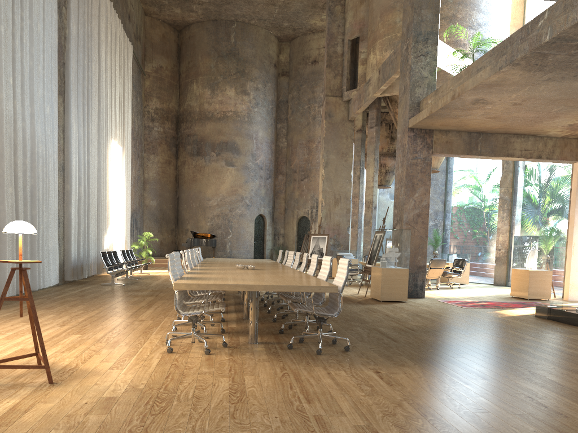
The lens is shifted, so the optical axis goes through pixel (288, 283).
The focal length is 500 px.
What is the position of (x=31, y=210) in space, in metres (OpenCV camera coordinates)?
(-5.07, -1.45, 9.77)

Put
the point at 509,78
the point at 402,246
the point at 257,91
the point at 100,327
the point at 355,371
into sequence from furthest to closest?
the point at 402,246, the point at 257,91, the point at 509,78, the point at 100,327, the point at 355,371

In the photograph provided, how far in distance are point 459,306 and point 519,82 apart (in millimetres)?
4261

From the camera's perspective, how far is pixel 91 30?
13.7 meters

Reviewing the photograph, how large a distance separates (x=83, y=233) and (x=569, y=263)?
12.3 metres

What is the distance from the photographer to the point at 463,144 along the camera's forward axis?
11338 mm

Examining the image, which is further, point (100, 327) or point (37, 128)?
point (37, 128)

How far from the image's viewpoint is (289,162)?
25.8 m

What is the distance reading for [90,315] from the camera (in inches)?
294

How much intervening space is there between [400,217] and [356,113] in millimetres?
6968

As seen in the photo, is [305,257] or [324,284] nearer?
[324,284]

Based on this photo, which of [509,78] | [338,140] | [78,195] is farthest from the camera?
[338,140]

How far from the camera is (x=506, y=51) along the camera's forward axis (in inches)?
302

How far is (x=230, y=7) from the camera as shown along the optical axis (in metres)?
22.0

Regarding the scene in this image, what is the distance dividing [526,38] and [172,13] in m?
19.9

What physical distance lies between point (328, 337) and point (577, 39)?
194 inches

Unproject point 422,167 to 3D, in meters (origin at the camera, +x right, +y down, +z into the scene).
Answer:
(3.03, -2.65, 11.27)

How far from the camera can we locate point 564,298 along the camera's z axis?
12164mm

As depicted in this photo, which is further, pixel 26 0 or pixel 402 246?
pixel 402 246

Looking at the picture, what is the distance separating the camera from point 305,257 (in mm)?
8118

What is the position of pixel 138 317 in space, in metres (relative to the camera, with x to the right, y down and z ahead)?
(-2.26, 0.51, 7.44)

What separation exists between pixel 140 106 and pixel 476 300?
17726mm

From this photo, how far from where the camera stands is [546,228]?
3524 centimetres
